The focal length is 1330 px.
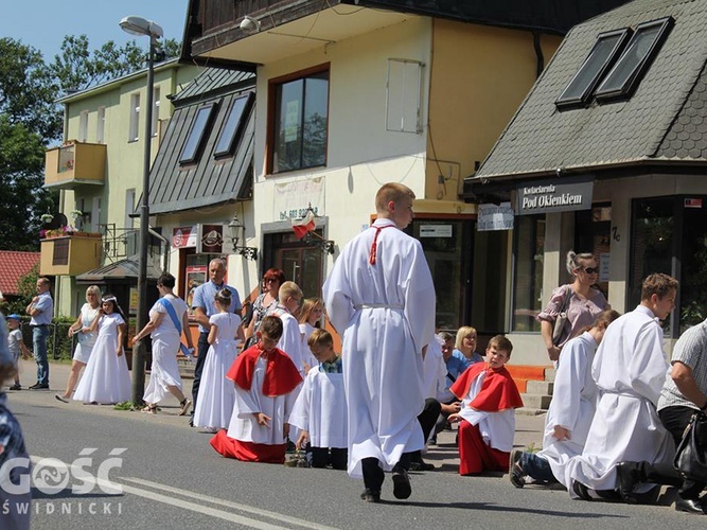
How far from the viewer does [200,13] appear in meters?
28.1

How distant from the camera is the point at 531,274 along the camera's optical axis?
21.9m

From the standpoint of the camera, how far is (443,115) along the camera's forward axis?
23.7 metres

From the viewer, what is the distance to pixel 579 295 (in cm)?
1223

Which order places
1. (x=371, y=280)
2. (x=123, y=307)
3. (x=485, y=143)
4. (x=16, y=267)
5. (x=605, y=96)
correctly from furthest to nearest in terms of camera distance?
(x=16, y=267) > (x=123, y=307) > (x=485, y=143) > (x=605, y=96) > (x=371, y=280)

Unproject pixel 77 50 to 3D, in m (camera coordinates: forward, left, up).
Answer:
(78.39, 16.20, 12.61)

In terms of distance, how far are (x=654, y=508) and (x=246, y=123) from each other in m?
21.8

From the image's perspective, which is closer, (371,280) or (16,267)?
(371,280)

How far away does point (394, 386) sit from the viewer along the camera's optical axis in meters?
9.01

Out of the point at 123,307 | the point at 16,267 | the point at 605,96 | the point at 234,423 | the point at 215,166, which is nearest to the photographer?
the point at 234,423

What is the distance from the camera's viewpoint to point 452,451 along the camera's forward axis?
46.4 ft

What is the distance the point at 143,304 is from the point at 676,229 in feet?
25.5

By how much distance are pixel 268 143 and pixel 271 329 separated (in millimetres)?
16876

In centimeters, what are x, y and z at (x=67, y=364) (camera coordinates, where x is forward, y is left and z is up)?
(3594, 771, -267)

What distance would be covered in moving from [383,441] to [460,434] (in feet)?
9.88

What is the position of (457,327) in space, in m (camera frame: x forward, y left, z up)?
(23.94, -1.87, -1.12)

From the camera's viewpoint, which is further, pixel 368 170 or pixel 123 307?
pixel 123 307

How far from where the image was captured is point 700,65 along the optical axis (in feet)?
61.8

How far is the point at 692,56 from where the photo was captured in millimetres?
19163

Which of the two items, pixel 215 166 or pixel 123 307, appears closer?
pixel 215 166

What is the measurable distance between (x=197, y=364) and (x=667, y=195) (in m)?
7.23

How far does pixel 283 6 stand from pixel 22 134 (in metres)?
44.7

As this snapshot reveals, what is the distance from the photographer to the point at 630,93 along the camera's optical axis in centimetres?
1989
